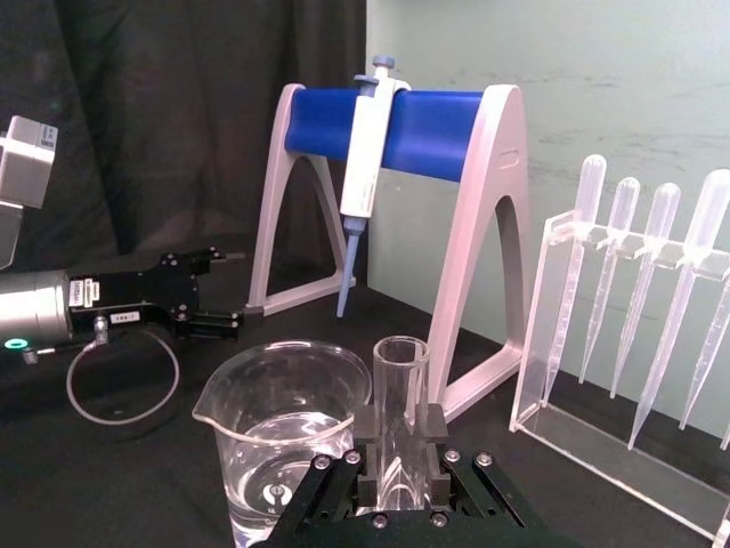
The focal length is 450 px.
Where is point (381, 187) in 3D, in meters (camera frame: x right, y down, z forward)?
(0.038, -0.190, 0.983)

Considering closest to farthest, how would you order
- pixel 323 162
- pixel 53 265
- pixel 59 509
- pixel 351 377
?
pixel 351 377 → pixel 59 509 → pixel 323 162 → pixel 53 265

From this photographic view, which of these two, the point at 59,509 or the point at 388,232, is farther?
the point at 388,232

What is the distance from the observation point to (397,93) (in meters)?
0.395

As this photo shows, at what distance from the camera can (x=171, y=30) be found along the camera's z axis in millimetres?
708

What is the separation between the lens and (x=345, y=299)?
44.0 centimetres

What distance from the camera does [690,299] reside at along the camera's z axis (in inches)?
24.49

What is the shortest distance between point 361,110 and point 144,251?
0.571 m

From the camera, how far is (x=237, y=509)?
0.248 metres

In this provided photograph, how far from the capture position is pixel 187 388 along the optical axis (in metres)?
0.442

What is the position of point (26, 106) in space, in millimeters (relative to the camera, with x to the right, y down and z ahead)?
(-465, -232, 614)

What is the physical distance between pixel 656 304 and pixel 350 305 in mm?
449

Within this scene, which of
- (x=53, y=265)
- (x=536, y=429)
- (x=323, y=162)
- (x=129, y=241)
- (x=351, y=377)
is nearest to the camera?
(x=351, y=377)

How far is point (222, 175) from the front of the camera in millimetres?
848

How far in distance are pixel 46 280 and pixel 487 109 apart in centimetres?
35.5

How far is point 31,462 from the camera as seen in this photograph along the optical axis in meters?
0.355

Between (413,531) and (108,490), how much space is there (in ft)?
1.075

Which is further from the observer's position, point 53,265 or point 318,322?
point 53,265

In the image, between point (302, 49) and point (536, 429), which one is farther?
point (302, 49)

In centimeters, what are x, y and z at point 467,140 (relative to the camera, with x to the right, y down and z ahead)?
(7.9, -10.3, 34.5)

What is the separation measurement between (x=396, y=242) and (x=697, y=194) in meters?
0.559

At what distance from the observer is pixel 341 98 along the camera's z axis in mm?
450

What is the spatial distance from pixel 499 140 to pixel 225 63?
2.032 ft
